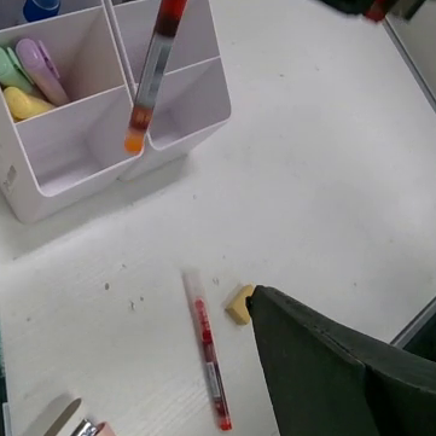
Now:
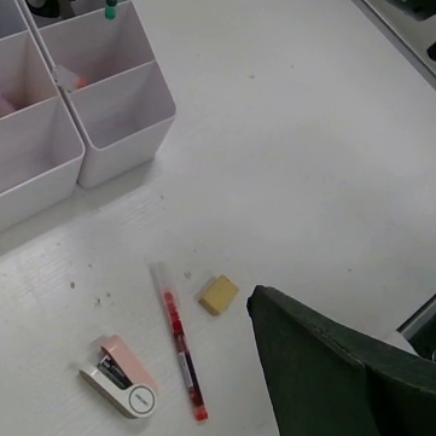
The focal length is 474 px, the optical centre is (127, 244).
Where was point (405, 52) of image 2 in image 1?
[410, 67]
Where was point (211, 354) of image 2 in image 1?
[235, 364]
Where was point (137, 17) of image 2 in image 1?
[208, 5]
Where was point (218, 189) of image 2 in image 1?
[246, 192]
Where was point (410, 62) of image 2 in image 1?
[413, 78]
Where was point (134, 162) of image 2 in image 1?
[173, 158]
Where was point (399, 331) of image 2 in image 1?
[392, 343]
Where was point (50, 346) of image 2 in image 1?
[83, 351]
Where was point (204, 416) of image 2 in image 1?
[228, 426]
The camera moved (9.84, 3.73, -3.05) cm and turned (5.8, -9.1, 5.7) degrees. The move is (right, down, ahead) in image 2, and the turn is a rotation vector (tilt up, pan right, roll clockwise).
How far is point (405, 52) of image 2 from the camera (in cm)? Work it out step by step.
Same point in image 1: (410, 67)
Lens distortion: small
Corrected for the turn = (410, 67) rotated by (-5.8, 9.1, -5.7) degrees = (491, 71)
Disparity in x = 491 − 405 = 86 px
Pixels from centre = 491 − 127 = 364 px
Depth = (focal length × move right − pixels from centre × move ahead) / disparity = (474 × 9.84 − 364 × (-3.05)) / 86 = (4664.16 − (-1110.2)) / 86 = 5774.36 / 86 = 67.1 cm
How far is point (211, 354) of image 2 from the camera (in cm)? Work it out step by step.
Same point in image 1: (235, 364)
Lens distortion: small
Corrected for the turn = (235, 364) rotated by (-5.8, 9.1, -5.7) degrees = (338, 408)
Disparity in x = 338 − 211 = 127 px
Pixels from centre = 338 − 127 = 211 px
Depth = (focal length × move right − pixels from centre × move ahead) / disparity = (474 × 9.84 − 211 × (-3.05)) / 127 = (4664.16 − (-643.55)) / 127 = 5307.71 / 127 = 41.8 cm
